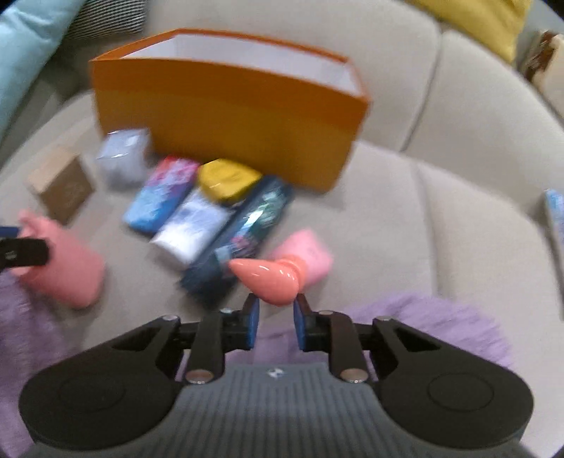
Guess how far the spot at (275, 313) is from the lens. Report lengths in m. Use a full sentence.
The estimated depth of the spot at (275, 313) from the camera is 0.189 m.
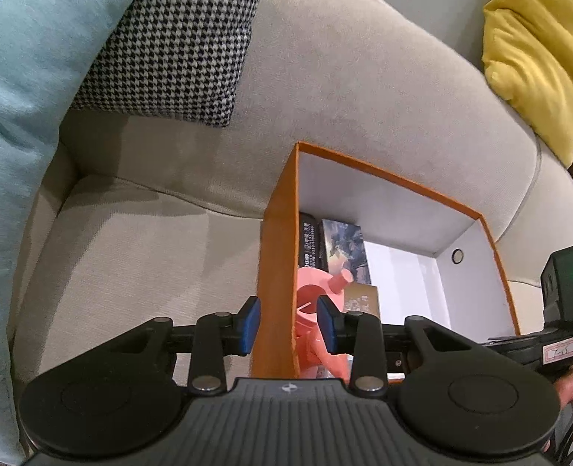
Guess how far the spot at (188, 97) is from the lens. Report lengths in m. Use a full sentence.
The estimated depth of the spot at (188, 97) from the camera is 0.191 m.
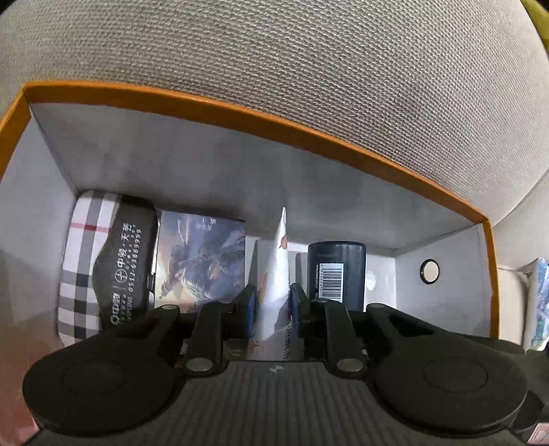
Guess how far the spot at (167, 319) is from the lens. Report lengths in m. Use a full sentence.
The estimated depth of the spot at (167, 319) from the camera is 0.079 m.
